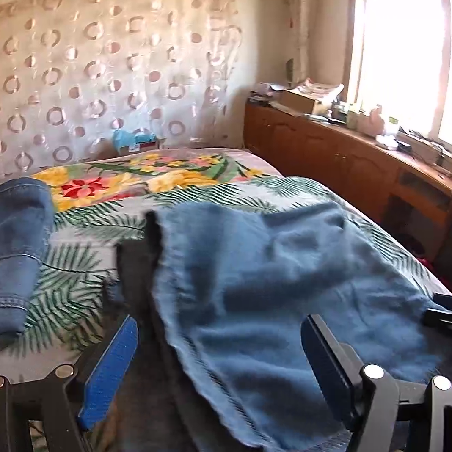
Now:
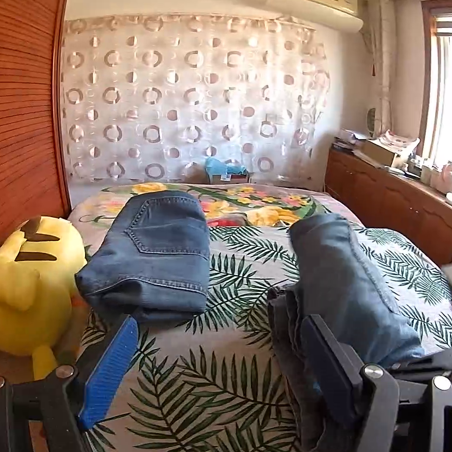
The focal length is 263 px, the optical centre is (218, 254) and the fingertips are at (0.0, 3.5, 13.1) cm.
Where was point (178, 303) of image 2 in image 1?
out of view
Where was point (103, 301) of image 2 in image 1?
out of view
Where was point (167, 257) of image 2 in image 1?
out of view
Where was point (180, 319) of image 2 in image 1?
[1, 341]
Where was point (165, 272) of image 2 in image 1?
out of view
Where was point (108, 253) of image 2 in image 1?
out of view
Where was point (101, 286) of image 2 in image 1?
out of view
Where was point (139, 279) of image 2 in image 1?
out of view
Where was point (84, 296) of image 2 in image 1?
out of view
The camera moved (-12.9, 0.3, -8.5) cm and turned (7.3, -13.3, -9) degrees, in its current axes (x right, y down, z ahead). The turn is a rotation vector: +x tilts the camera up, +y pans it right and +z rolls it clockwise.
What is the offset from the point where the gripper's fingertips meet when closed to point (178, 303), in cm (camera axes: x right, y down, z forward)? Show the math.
Match in image 1: out of view, so can't triangulate
Depth by eye: about 28.1 cm
Right of the camera: about -4.3 cm
Down from the camera: about 5.4 cm
Offset = (right, down, depth) - fingertips = (-4.3, 5.4, 28.1) - (0.0, 3.5, 13.1) = (-4.3, 1.9, 15.0) cm
Would closing now pinch that exact spot? no
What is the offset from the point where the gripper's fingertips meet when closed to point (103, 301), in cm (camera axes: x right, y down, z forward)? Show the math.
Match in image 1: out of view, so can't triangulate
Depth by eye: about 25.6 cm
Right of the camera: about -12.1 cm
Down from the camera: about 5.0 cm
Offset = (right, down, depth) - fingertips = (-12.1, 5.0, 25.6) - (0.0, 3.5, 13.1) = (-12.1, 1.5, 12.5) cm
Would closing now pinch that exact spot? no
